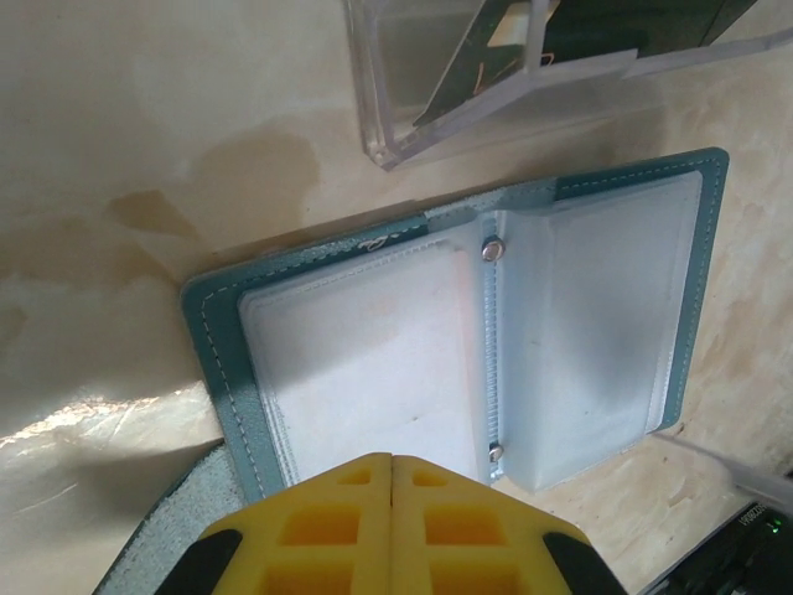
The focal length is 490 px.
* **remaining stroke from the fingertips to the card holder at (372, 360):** 0.03 m.
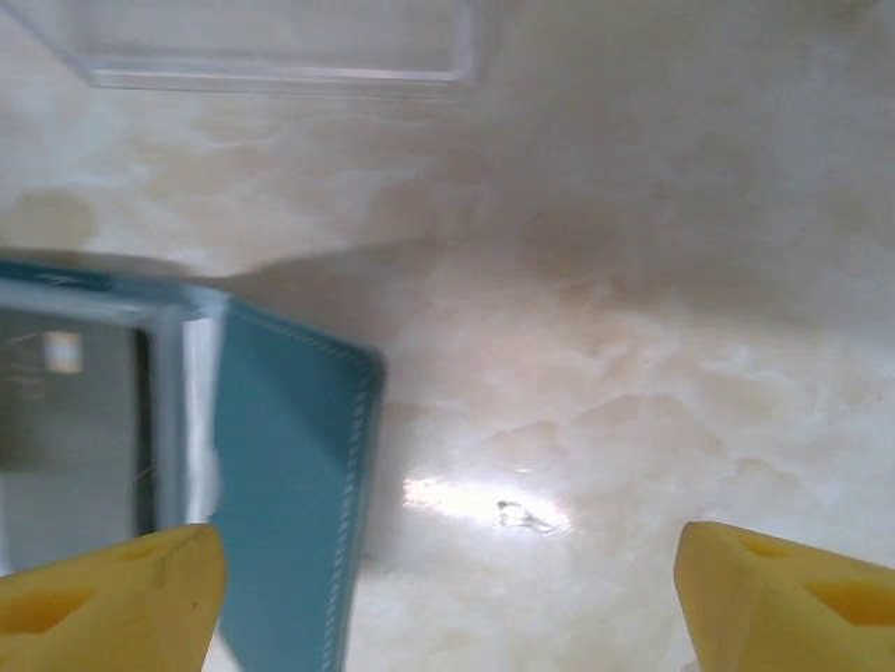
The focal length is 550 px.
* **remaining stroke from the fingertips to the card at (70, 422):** 0.06 m.
